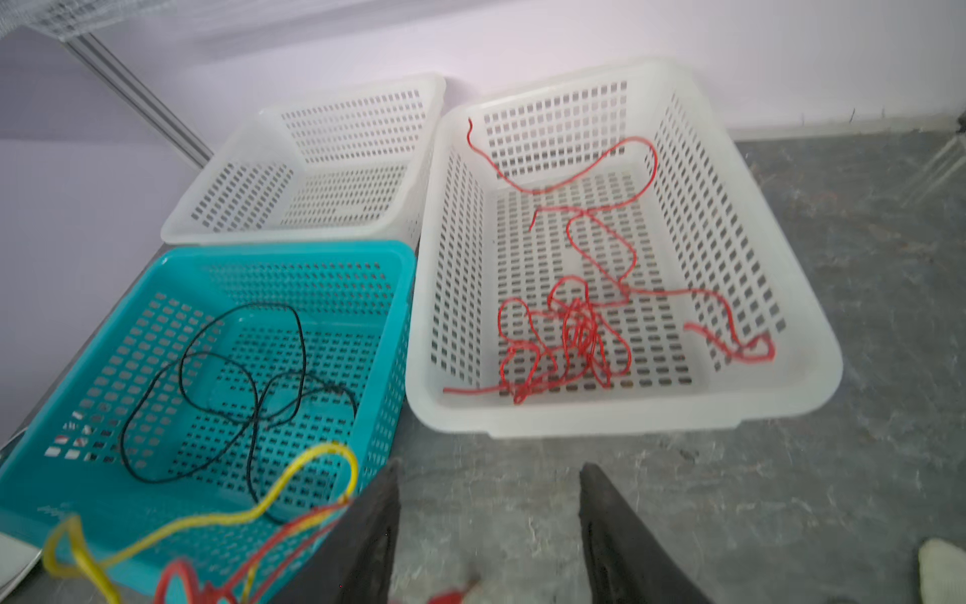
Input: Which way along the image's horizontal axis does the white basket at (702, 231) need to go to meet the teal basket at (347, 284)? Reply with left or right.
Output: Left
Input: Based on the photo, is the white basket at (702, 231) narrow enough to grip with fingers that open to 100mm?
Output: Nope
